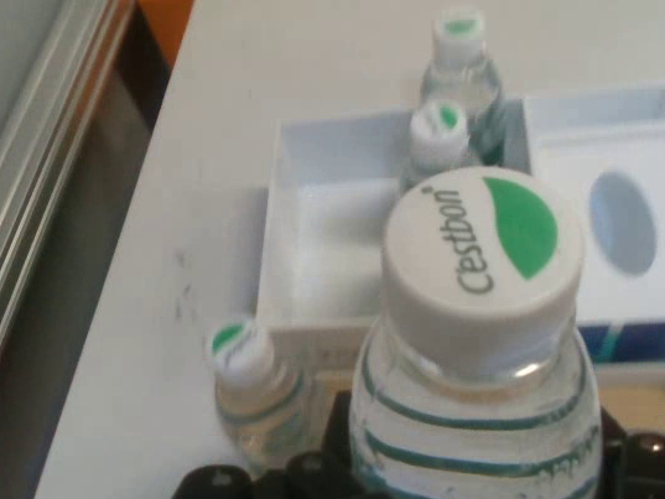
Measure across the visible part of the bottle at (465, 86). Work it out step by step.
Real size ≈ 5.1 cm
Edges: (422, 86), (500, 86)
Apparent size = 500 − 422 = 78 px
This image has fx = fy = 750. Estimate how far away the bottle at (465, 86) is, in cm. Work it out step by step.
Distance = focal length × real size ÷ apparent size = 750 × 5.1 ÷ 78 = 49.0 cm
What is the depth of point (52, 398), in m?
0.918
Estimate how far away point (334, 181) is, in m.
0.654
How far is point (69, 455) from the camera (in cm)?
56.0
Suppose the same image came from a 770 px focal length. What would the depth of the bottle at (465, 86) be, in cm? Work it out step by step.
Distance = focal length × real size ÷ apparent size = 770 × 5.1 ÷ 78 = 50.3 cm
